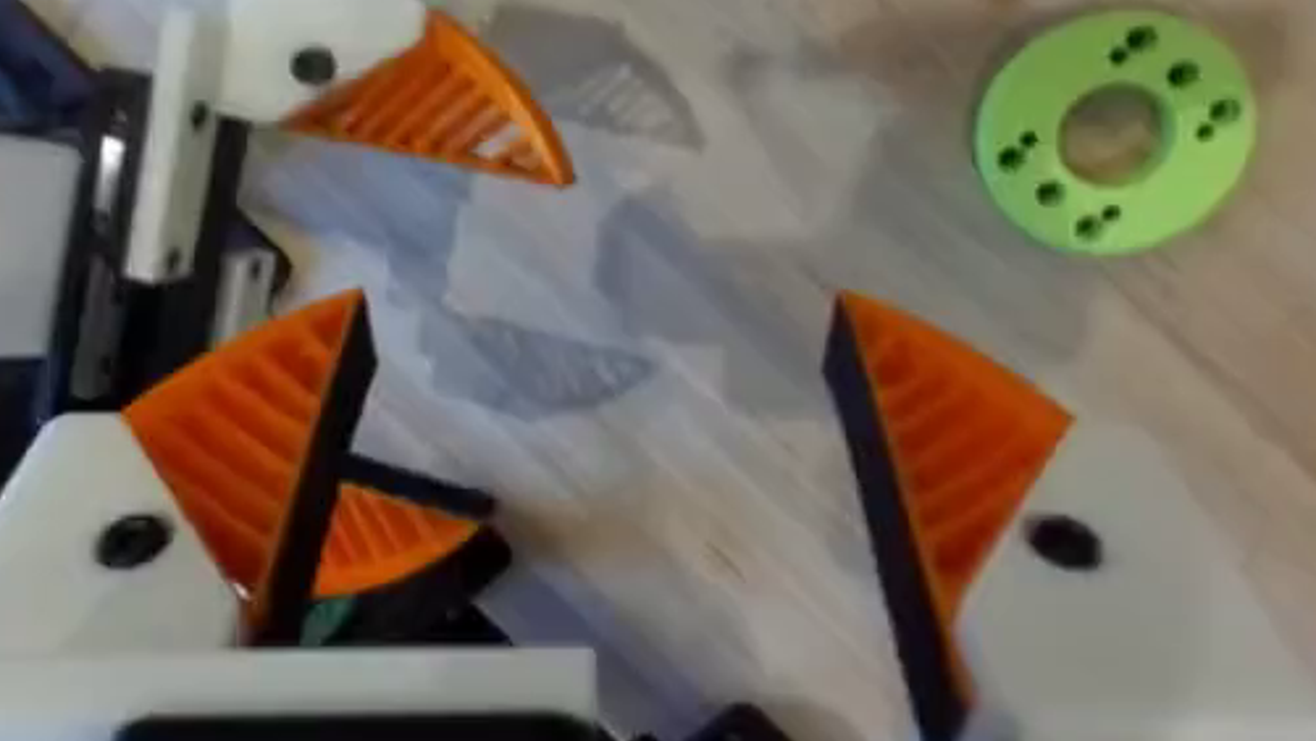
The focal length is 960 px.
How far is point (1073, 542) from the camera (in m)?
0.10
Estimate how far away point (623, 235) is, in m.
0.42
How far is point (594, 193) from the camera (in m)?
0.41
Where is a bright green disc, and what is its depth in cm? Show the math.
Pixel: (1141, 51)
Edge pixels: (1115, 11), (1115, 253)
Size in the image = 253 - 11 = 242 px
True size ~ 8.5 cm
Distance from the camera = focal length * true size / size in the image = 960 * 8.5 / 242 = 33.7 cm
